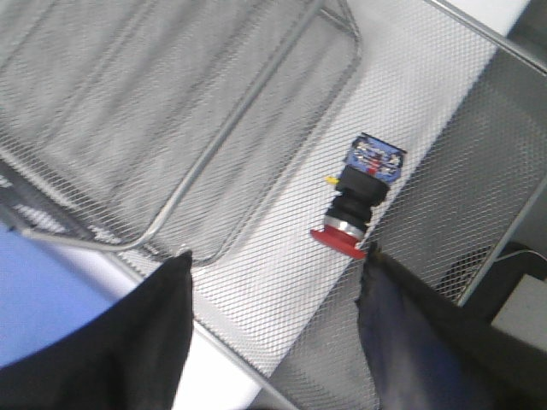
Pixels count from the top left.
camera proximity the spot at pixel (261, 43) vs the button at (357, 197) = The button at (357, 197)
the spot at pixel (17, 257) observed depth = 15 in
real distance the button at (357, 197) to the spot at pixel (17, 257) = 13 in
